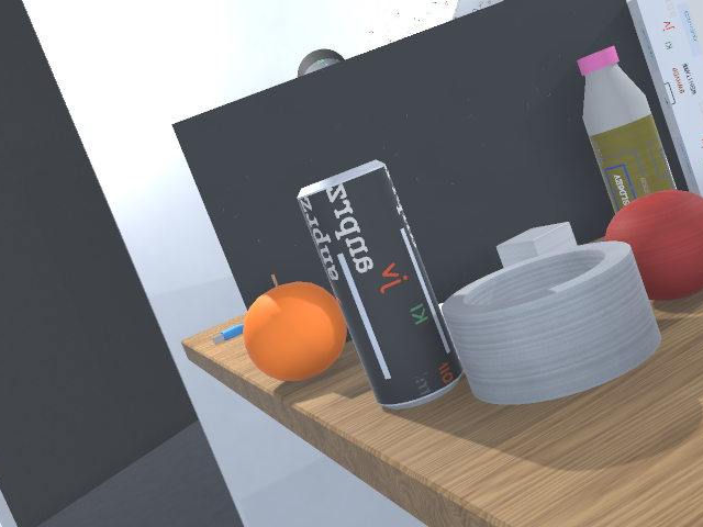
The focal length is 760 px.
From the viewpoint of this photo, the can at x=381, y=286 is 408 mm away.
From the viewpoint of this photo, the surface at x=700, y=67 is 651 mm away.
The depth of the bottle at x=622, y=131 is 598 mm.
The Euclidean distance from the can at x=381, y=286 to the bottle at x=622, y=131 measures 297 mm.
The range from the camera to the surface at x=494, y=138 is 651 mm.
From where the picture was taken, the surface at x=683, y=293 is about 414 mm away.
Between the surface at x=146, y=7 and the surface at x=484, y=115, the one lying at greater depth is the surface at x=146, y=7.
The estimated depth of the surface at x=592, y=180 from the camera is 665 mm.
